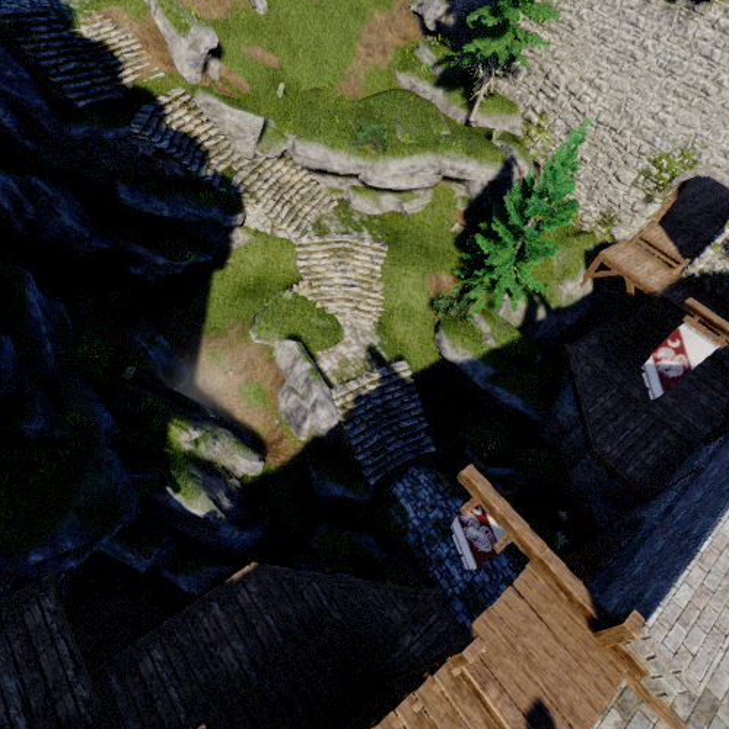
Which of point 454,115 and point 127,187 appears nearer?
point 127,187

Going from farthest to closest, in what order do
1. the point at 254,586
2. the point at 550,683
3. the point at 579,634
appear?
the point at 254,586 > the point at 579,634 > the point at 550,683

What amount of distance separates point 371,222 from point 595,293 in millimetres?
13021

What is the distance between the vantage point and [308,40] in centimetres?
2375

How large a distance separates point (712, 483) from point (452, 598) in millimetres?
9906

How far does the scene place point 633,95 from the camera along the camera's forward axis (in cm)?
2188

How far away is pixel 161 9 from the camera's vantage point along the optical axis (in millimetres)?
19507

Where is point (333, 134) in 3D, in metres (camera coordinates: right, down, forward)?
(-1.52, -10.87, 22.13)

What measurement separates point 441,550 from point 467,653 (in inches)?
470

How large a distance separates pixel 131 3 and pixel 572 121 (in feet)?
68.2

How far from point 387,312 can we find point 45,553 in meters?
15.3

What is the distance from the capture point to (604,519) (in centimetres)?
1874

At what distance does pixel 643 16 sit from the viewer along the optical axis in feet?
67.2

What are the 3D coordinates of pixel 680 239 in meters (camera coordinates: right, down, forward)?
(15.98, -6.32, 24.22)

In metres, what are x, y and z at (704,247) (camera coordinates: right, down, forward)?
(15.62, -5.39, 21.98)

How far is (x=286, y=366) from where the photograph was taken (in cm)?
1887

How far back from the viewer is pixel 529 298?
23.2 m

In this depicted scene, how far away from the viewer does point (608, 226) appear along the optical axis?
24.5 metres

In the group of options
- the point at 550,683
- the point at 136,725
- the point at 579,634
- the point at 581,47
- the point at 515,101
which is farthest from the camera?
the point at 515,101

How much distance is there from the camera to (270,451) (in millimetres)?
19010

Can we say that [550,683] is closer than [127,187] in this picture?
Yes

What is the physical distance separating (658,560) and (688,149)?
19982 millimetres

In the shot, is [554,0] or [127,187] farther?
[554,0]
